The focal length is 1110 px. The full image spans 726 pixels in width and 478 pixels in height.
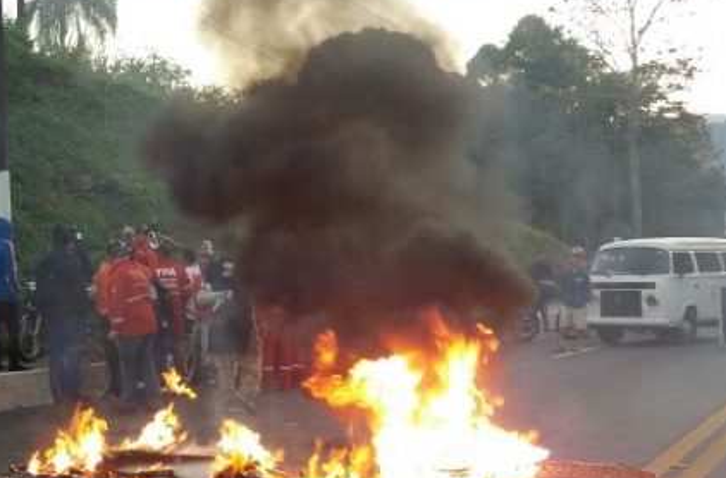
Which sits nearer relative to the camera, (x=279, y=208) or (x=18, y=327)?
(x=279, y=208)

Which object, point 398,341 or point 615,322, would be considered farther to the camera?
point 615,322

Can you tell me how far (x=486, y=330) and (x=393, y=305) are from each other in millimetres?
642

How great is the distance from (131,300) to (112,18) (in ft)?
81.4

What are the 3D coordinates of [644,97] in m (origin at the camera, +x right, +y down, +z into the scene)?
(10.43, -5.29, 42.97)

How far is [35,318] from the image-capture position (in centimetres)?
1432

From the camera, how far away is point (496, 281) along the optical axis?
7325 millimetres

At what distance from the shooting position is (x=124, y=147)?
22.4 meters

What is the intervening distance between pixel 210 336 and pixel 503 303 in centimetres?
676

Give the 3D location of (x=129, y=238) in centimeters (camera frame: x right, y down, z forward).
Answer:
(-247, -1, 1159)

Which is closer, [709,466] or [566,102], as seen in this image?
[709,466]

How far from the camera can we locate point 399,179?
7545mm

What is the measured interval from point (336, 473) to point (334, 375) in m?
0.76

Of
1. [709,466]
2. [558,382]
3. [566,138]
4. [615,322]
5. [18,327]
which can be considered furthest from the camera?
[566,138]

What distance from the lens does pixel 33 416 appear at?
1049 centimetres

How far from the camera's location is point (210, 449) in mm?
7116

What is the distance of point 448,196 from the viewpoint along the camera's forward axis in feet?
25.5

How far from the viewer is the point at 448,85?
794 centimetres

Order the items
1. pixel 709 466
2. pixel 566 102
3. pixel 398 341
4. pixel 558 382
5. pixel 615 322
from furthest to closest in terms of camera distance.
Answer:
pixel 566 102, pixel 615 322, pixel 558 382, pixel 709 466, pixel 398 341

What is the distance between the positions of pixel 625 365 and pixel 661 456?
831 centimetres

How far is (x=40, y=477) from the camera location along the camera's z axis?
21.4 feet

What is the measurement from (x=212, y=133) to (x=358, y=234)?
145 centimetres

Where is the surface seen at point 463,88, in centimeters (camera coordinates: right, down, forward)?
(72, -109, 816)
